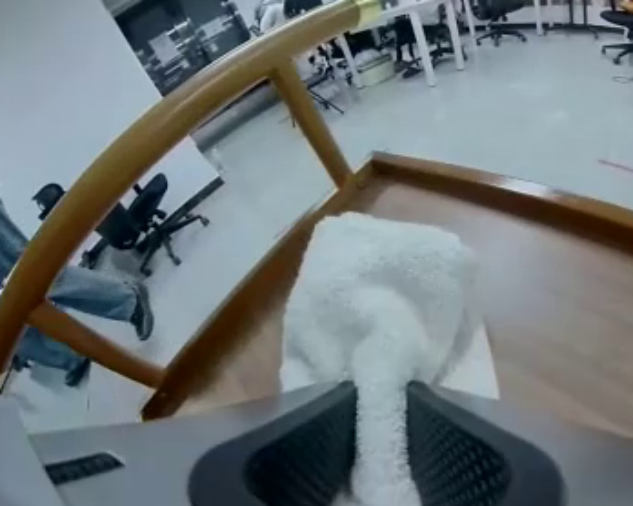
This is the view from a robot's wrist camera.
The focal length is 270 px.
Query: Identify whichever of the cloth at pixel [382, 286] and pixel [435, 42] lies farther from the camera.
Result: Pixel [435, 42].
